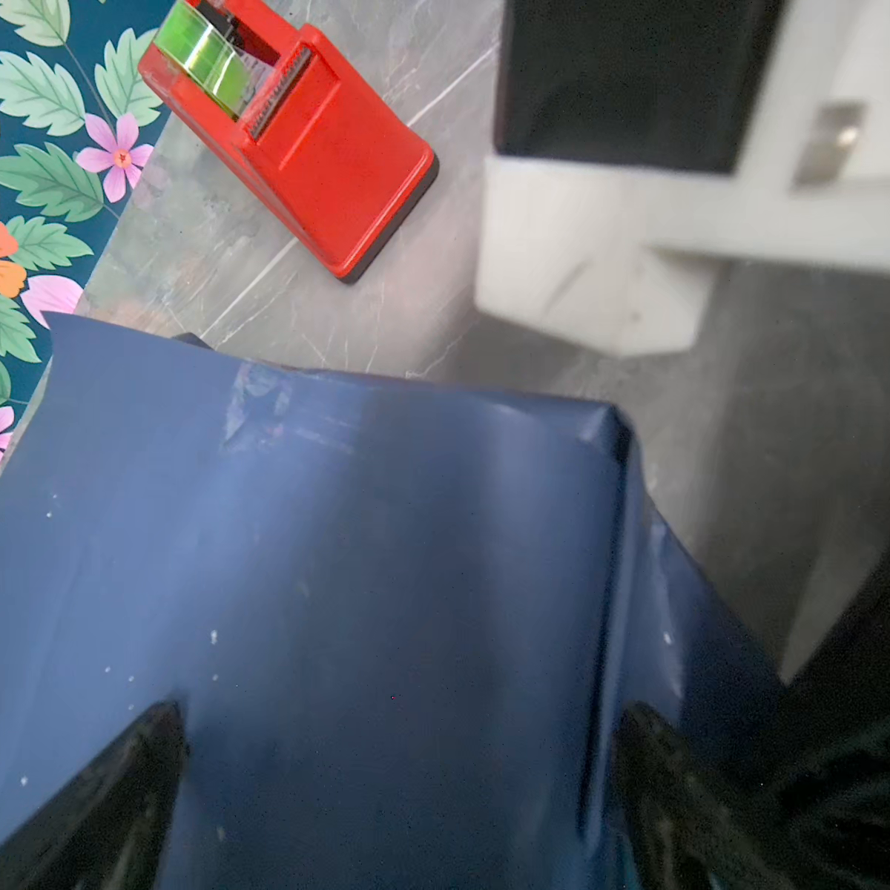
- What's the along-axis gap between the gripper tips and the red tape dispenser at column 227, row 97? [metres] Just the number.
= 0.182
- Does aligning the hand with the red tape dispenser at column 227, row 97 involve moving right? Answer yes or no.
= no
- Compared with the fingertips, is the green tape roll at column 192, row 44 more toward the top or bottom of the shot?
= top
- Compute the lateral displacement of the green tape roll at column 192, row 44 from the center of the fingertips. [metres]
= 0.085 left
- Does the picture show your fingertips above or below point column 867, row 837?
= above
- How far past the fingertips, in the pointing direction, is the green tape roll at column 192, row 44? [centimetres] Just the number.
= 19.5
